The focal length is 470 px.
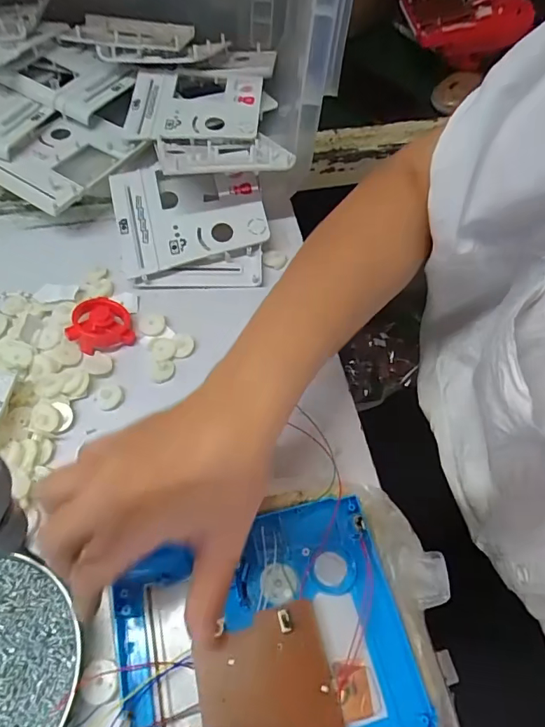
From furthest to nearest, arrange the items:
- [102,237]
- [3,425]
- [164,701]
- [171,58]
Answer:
1. [171,58]
2. [102,237]
3. [3,425]
4. [164,701]

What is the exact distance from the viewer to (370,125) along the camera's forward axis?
56.5 cm

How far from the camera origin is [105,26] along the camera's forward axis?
61.0 centimetres

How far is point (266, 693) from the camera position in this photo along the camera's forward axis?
0.26 metres

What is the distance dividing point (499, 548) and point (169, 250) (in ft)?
1.21

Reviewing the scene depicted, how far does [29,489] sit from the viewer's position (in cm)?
34.8

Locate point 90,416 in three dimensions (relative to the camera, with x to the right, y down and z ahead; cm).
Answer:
(-15.0, 4.3, 38.4)

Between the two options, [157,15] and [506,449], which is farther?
[157,15]

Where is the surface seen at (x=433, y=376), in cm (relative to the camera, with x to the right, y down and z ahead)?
(15.2, 1.2, 44.2)

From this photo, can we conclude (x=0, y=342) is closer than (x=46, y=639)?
No

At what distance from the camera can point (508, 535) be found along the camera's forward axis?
1.084 feet

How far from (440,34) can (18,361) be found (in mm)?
617

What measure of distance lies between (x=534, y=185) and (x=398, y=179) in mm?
94

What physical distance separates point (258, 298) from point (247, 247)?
0.05 meters

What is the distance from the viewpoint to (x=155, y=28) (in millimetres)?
612

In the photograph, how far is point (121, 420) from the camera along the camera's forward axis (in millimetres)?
384

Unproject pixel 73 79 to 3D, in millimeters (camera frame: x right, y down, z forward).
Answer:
(-233, -333, 543)

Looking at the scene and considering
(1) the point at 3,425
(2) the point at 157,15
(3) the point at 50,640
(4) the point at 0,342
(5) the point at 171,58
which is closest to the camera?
(3) the point at 50,640

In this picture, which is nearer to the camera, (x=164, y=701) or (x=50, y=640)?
(x=164, y=701)

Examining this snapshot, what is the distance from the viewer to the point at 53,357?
0.40 m

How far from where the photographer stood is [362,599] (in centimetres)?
29.4

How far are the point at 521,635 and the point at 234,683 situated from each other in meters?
0.32

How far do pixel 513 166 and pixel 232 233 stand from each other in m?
0.26
